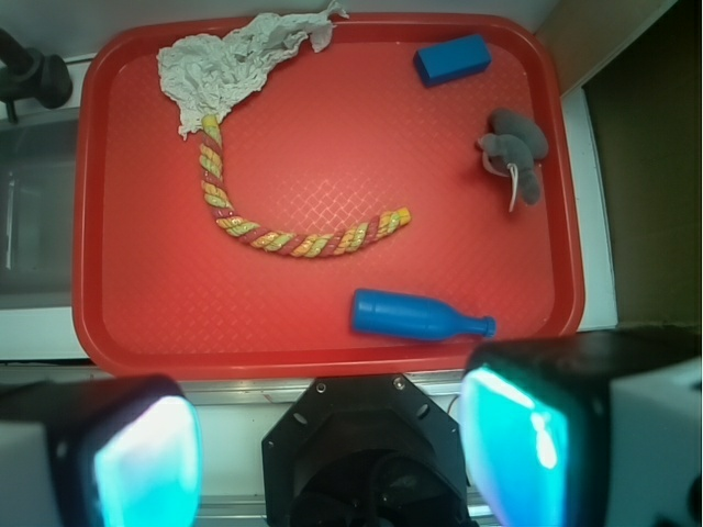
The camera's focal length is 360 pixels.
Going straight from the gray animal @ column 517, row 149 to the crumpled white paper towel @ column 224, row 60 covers 25.8 cm.
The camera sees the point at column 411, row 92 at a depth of 32.0 cm.
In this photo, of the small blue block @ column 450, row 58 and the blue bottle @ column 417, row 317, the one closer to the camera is the blue bottle.
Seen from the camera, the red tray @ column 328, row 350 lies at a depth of 28.9 cm.
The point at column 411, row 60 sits 32.3 cm from the camera.
